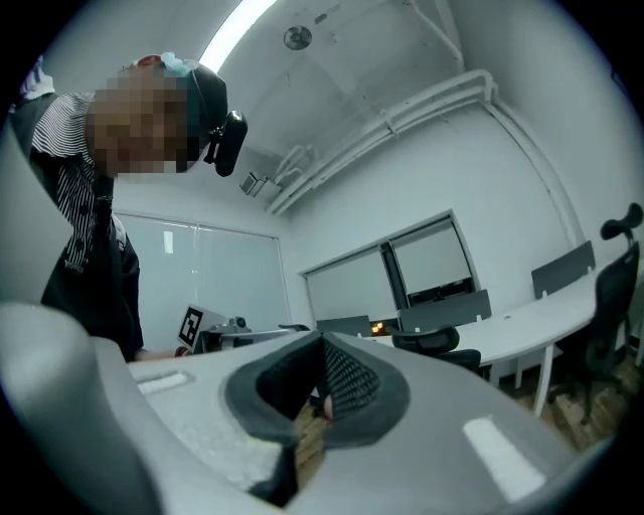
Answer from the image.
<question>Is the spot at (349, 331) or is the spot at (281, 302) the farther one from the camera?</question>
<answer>The spot at (281, 302).</answer>
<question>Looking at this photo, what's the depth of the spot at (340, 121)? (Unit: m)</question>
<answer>1.72 m.</answer>
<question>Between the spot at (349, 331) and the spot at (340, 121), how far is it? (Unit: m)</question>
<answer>2.81 m.</answer>
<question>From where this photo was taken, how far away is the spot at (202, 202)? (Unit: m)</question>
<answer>1.61 m.</answer>
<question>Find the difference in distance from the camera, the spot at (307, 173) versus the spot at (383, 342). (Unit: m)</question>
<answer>0.54 m.</answer>
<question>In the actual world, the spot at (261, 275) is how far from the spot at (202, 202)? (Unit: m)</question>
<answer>1.24 m.</answer>
